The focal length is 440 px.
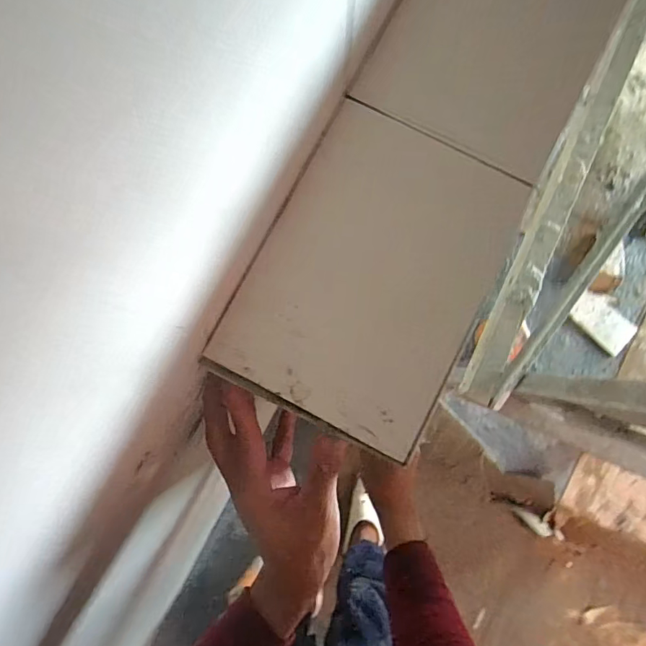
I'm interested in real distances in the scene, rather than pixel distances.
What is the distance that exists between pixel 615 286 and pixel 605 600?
82.5 centimetres

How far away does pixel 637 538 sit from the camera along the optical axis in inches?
45.32

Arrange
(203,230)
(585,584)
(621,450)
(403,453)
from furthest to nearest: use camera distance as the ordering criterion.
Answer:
(585,584)
(621,450)
(403,453)
(203,230)

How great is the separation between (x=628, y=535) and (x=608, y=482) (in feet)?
0.476

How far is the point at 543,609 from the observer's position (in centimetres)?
114.5

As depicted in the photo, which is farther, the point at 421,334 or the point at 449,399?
the point at 449,399

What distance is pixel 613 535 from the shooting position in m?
1.149

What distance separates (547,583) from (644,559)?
0.848 ft

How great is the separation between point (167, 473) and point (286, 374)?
151mm

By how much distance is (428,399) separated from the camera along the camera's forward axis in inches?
10.99

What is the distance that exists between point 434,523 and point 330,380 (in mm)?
1069

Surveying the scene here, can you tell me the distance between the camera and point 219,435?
0.317 m

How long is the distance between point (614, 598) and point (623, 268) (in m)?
0.867

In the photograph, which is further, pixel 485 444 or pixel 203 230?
pixel 485 444

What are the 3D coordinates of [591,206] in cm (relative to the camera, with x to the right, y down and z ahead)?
(78.8, -34.3, 131.1)

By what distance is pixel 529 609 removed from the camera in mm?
1148

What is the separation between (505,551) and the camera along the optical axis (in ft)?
3.794

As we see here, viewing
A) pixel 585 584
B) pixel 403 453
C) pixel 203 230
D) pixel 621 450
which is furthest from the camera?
pixel 585 584

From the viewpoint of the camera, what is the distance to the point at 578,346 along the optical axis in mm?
1246

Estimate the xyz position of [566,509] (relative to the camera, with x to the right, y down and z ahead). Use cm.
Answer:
(63.5, 48.7, 115.9)

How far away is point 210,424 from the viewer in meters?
0.320

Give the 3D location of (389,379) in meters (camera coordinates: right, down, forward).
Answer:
(0.042, 0.036, 0.281)
